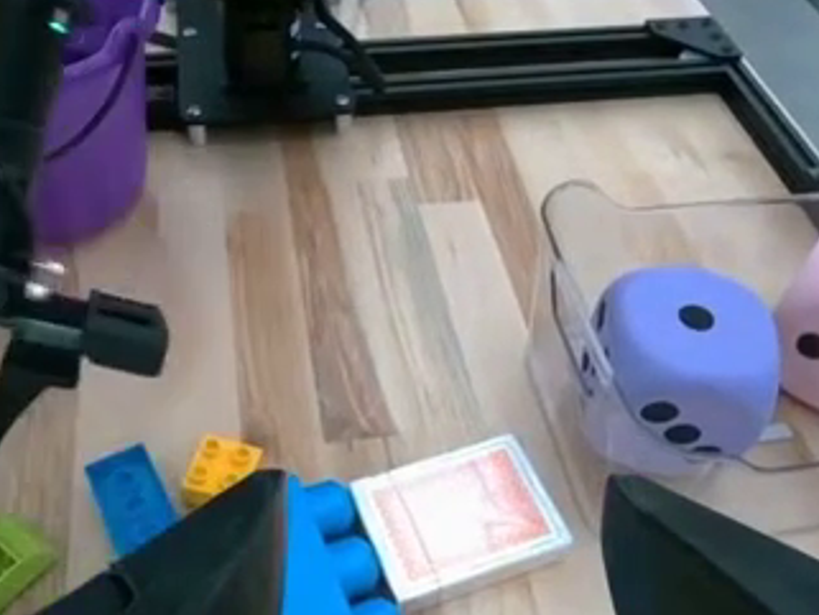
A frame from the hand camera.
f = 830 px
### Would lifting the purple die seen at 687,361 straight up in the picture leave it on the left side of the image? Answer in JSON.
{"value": "no"}

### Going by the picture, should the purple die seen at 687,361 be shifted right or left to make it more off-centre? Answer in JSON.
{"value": "right"}

